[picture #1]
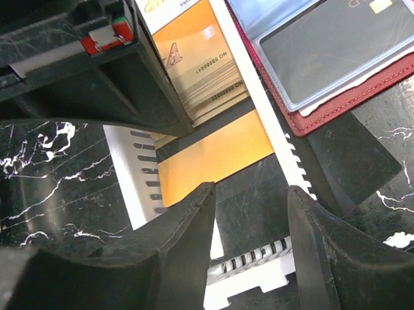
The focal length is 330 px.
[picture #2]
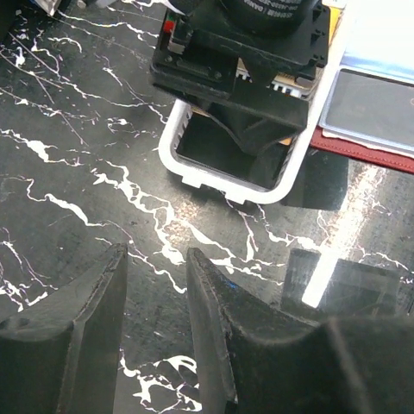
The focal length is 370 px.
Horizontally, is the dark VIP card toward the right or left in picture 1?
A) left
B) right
B)
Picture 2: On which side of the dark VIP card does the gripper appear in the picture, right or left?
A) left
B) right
A)
